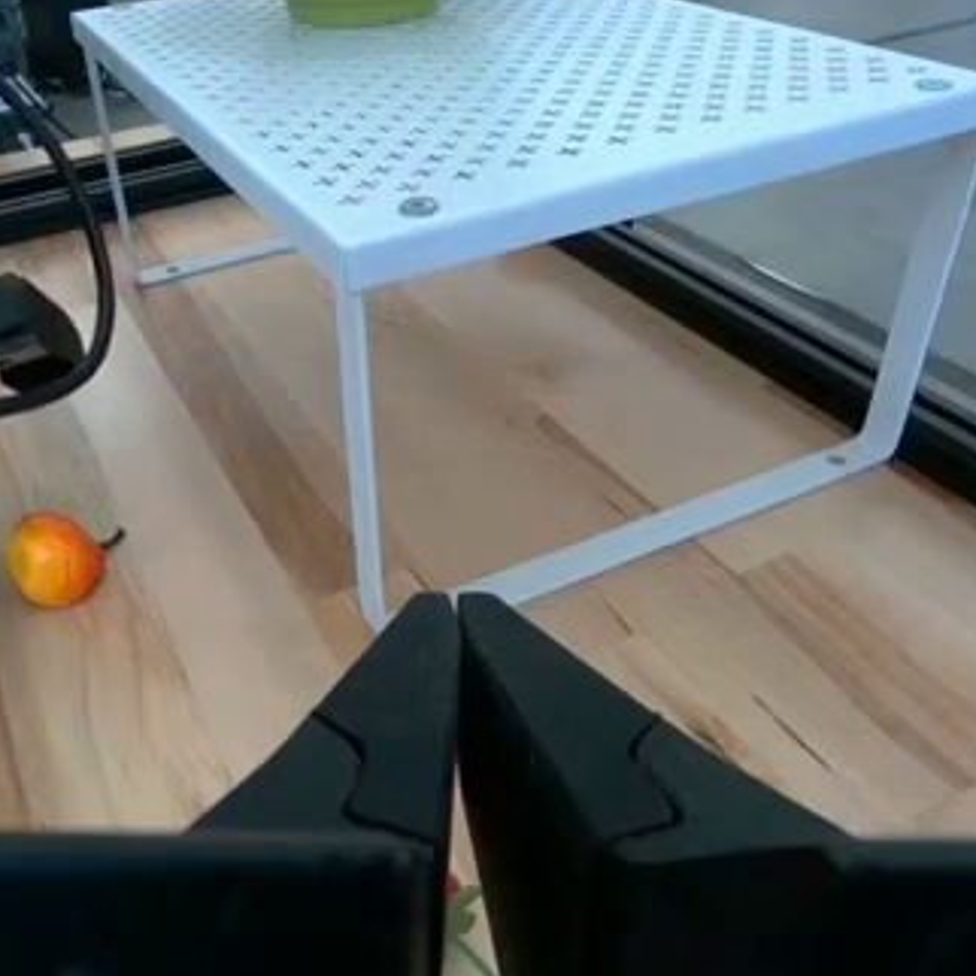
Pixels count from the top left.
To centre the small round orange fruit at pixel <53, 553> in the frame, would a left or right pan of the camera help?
left
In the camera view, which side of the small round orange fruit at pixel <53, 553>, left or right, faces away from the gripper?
left
